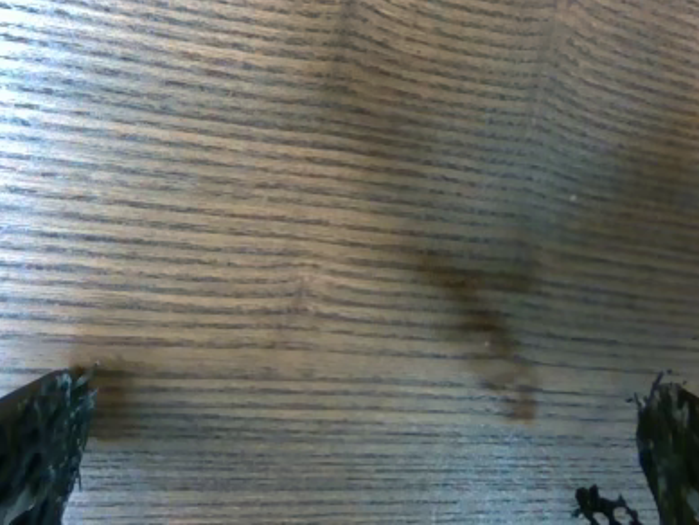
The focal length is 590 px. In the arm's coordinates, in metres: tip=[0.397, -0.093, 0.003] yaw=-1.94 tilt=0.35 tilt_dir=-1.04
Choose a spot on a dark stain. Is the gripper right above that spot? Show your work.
Dark stain: at (493, 349)
Going straight down, the gripper lands at: (349, 371)
Error right in the picture ≈ 0.028 m
Error up in the picture ≈ 0.001 m
Picture right, in the arm's axes = (cos(yaw), sin(yaw)) = (cos(-1.94), sin(-1.94)) = (-0.361, -0.933)
Picture up, in the arm's axes = (-sin(yaw), cos(yaw)) = (0.933, -0.361)
Move = error right * picture right + error up * picture up = 0.028 * (-0.361, -0.933) + 0.001 * (0.933, -0.361) = (-0.009, -0.026) m
New position = tip + move = (0.397, -0.093) + (-0.009, -0.026) = (0.388, -0.119) m
Length of the move = sqrt((-0.009)^2 + (-0.026)^2) = 0.028 m
Lined up (within 0.02 m)? 0.028 >= 0.02, so no
